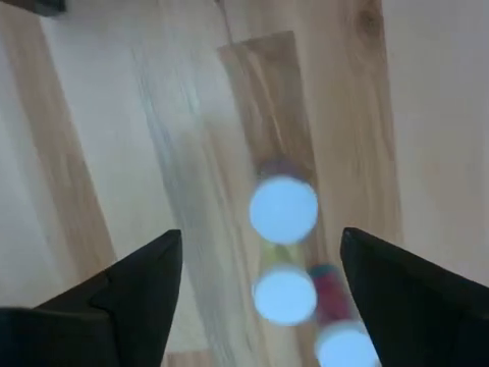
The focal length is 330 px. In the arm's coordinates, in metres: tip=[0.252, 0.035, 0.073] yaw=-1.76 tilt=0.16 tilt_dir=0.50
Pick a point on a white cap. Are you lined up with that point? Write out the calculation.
White cap: at (283, 209)
Going straight down, the gripper lands at: (262, 226)
Offset right in the image ≈ 0.008 m
Offset up in the image ≈ 0.007 m
Image right, in the arm's axes = (cos(yaw), sin(yaw)) = (cos(-1.76), sin(-1.76)) = (-0.188, -0.982)
Image up, in the arm's axes = (-sin(yaw), cos(yaw)) = (0.982, -0.188)
Move = offset right × image right + offset up × image up = 0.008 × (-0.188, -0.982) + 0.007 × (0.982, -0.188) = (0.005, -0.009) m
New position = tip + move = (0.252, 0.035) + (0.005, -0.009) = (0.257, 0.026) m
Length of the move = √(0.005² + (-0.009)²) = 0.010 m
Lined up (within 0.02 m)? 0.010 < 0.02, so yes
